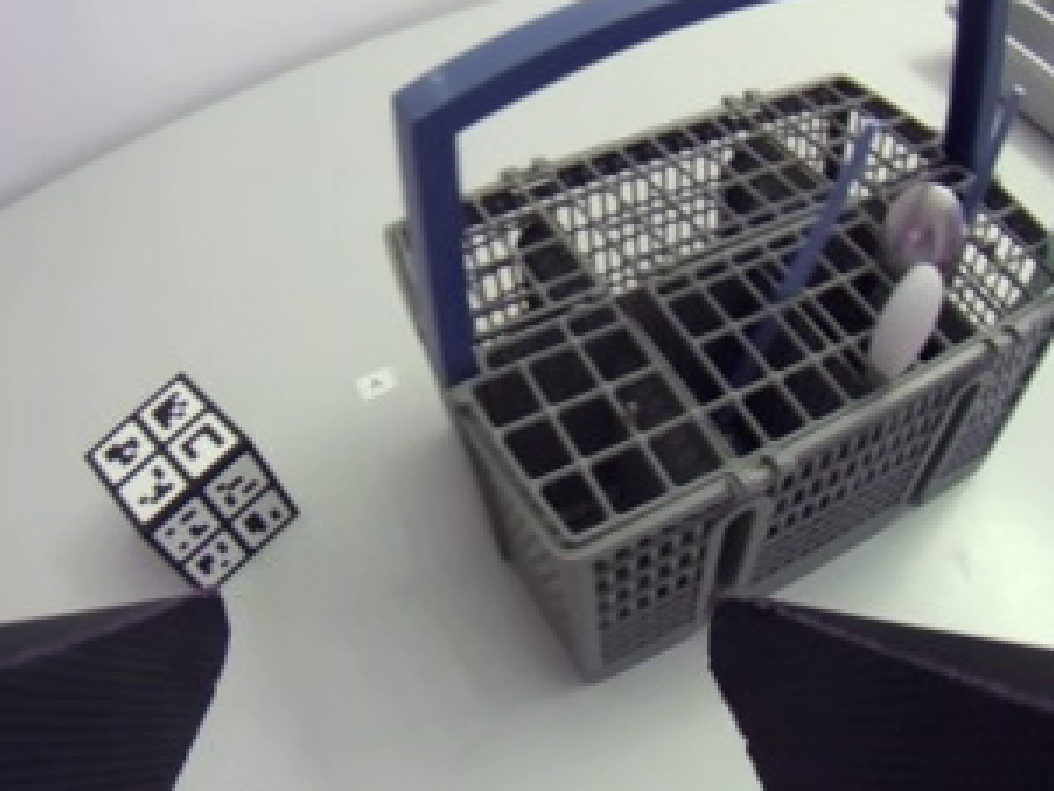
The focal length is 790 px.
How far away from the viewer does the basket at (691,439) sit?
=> ~8.2 in.
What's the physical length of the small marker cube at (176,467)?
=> ~3.2 in.
